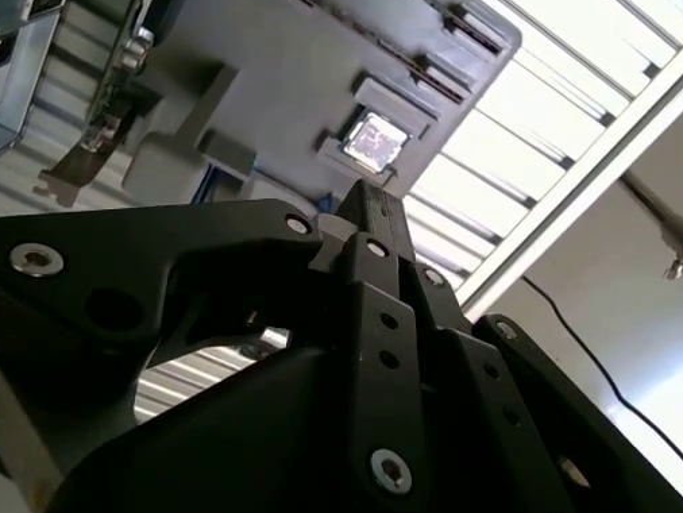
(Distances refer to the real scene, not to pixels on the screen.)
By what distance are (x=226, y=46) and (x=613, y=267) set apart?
4.728 ft

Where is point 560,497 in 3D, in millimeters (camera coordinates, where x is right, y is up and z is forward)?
(29, -32, 71)

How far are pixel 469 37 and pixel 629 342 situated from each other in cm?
164.8

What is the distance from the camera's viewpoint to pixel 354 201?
0.491ft

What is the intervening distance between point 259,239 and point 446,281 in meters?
0.05

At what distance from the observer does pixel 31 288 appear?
6.7cm

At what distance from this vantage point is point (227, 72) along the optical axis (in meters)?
0.33

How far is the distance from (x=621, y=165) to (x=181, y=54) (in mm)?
314

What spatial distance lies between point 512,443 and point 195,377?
0.46 m

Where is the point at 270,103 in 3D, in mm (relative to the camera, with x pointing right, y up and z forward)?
(-46, 101, 347)

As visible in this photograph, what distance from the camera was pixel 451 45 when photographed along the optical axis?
32.4 cm

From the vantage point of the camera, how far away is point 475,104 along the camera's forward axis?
34.8cm

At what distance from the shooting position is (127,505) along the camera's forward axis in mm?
54

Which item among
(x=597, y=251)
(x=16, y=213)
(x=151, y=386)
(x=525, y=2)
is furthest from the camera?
(x=597, y=251)

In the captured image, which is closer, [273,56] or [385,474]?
[385,474]

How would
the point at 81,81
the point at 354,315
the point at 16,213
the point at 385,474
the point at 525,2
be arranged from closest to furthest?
the point at 385,474
the point at 354,315
the point at 525,2
the point at 81,81
the point at 16,213

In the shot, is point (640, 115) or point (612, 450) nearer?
point (612, 450)

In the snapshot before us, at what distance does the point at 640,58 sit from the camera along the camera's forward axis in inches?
13.28

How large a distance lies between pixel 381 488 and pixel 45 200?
0.41 meters

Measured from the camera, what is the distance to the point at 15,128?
35.2 cm

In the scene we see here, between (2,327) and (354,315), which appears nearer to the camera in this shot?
(2,327)

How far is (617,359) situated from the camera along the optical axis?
5.613 ft

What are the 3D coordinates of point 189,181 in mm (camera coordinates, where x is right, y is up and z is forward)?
(-65, 32, 230)
